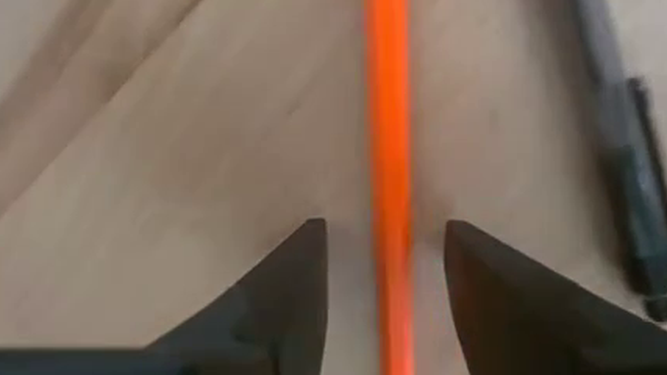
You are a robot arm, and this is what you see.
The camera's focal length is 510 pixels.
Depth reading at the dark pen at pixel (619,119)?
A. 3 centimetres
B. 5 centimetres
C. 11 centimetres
C.
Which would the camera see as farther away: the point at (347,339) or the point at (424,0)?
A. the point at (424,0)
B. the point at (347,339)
B.
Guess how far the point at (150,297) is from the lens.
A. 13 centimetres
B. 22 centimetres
A.
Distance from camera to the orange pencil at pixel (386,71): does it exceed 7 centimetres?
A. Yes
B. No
A.
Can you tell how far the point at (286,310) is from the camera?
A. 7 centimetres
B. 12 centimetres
A.
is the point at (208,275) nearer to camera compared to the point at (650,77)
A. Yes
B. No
B.
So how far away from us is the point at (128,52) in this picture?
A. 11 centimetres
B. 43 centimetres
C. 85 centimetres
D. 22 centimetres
A.
